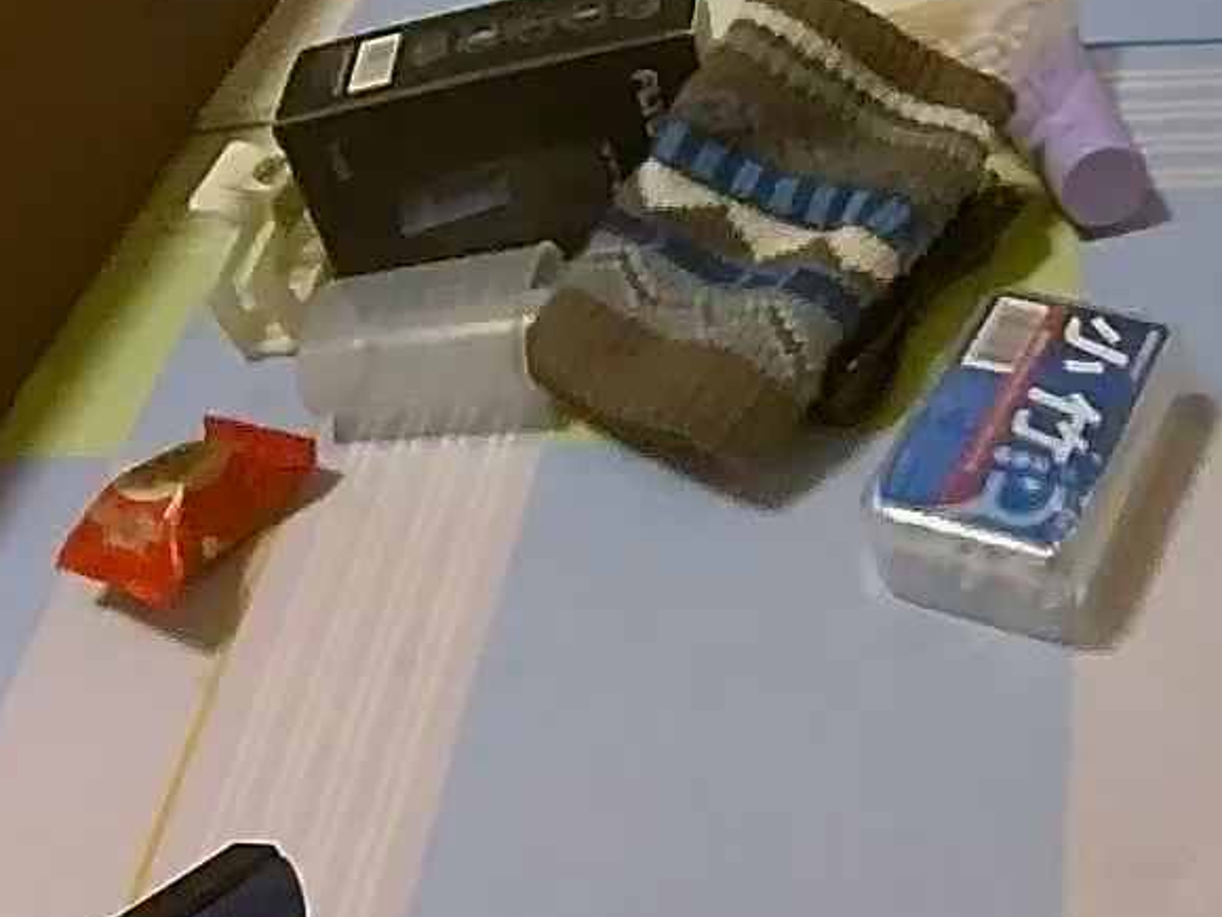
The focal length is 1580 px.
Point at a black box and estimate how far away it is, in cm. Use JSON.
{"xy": [491, 123], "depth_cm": 43.9}
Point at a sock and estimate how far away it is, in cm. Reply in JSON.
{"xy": [820, 142], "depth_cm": 43.8}
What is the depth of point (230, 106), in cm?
59.1
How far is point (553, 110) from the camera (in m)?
0.440
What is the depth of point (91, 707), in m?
0.398
